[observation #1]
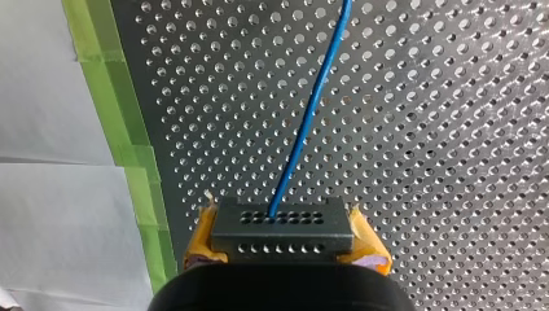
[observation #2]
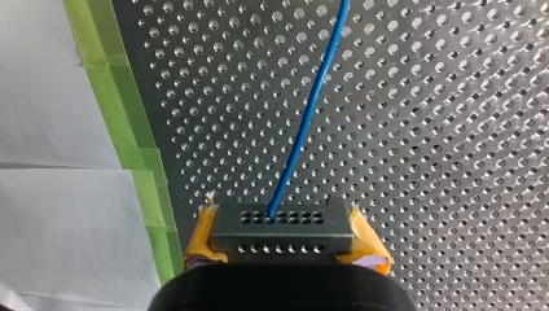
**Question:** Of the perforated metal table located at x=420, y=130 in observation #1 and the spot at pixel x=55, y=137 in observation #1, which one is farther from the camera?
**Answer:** the spot at pixel x=55, y=137 in observation #1

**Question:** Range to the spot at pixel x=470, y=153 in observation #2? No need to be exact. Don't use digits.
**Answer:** thirty-eight centimetres

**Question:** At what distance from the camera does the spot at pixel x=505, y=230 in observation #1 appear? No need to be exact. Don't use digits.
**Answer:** forty-one centimetres

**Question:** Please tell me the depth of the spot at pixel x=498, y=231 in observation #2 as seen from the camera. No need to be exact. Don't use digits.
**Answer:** forty-two centimetres

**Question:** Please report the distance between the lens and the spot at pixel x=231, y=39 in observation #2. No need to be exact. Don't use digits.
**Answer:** thirty-seven centimetres

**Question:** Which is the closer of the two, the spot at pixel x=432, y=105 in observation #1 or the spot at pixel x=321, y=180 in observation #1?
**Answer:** the spot at pixel x=432, y=105 in observation #1

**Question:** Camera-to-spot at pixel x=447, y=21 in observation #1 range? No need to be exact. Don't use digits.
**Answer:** thirty-three centimetres

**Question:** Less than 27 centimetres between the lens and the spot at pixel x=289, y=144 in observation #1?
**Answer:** nope

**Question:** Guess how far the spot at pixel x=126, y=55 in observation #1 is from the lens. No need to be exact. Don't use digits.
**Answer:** thirty-nine centimetres

